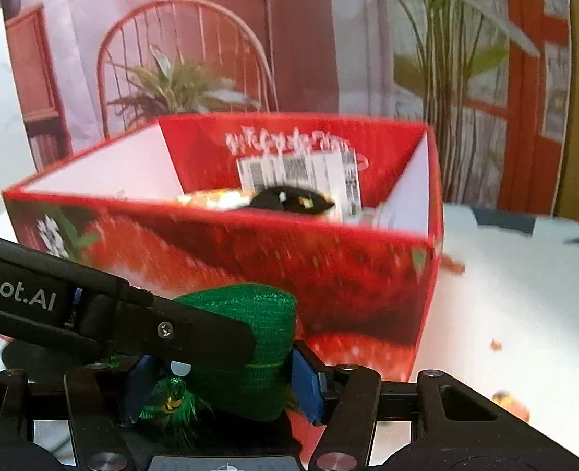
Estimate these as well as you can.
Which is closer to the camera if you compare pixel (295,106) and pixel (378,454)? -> pixel (378,454)
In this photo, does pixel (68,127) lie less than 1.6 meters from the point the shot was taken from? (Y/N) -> Y
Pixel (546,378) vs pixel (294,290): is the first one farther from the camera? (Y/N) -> Y
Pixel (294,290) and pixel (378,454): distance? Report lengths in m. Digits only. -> 0.112
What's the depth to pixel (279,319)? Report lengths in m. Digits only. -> 0.126
